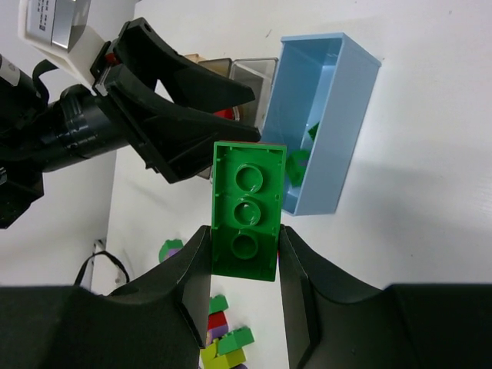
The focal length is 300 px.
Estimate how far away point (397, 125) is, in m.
0.290
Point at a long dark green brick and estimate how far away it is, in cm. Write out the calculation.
Location: (247, 204)
Edge pixels: (240, 278), (250, 143)
Apparent size = sqrt((250 - 240)^2 + (278 - 143)^2) = 135 px
Physical size: about 6.2 cm
Depth = focal length * physical size / apparent size = 300 * 6.2 / 135 = 13.8 cm
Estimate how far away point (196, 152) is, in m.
0.259
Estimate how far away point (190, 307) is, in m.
0.083
